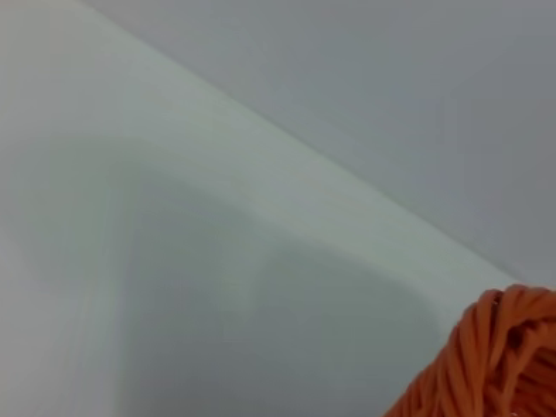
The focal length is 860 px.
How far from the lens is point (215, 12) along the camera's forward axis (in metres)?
0.391

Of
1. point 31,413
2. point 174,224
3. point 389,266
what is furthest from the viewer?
point 389,266

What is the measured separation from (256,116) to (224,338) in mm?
143

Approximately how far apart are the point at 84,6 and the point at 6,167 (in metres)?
0.109

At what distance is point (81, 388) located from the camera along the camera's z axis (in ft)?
0.894

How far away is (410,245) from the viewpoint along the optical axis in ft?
1.653

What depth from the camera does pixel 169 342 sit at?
0.311m

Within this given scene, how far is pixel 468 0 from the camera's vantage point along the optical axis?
405mm

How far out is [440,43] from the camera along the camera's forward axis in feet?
1.383

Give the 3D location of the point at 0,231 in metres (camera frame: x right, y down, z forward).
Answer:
(-0.092, 0.007, 0.281)

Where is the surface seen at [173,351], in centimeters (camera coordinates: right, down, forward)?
(-3.8, 5.2, 31.1)

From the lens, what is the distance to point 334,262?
0.430 meters

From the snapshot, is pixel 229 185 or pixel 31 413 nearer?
pixel 31 413

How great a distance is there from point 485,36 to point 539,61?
3.6 centimetres

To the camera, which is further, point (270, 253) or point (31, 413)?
point (270, 253)

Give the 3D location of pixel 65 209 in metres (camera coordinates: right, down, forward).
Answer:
(-0.076, 0.000, 0.307)

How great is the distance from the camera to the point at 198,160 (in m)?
0.384

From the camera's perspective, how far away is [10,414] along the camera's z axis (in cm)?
24.9

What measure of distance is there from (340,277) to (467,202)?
0.431ft

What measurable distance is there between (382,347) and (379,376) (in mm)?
19

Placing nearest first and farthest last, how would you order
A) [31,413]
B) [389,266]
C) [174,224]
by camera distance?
[31,413]
[174,224]
[389,266]

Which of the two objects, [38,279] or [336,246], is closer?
[38,279]

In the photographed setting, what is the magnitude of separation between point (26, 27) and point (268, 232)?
13.7cm
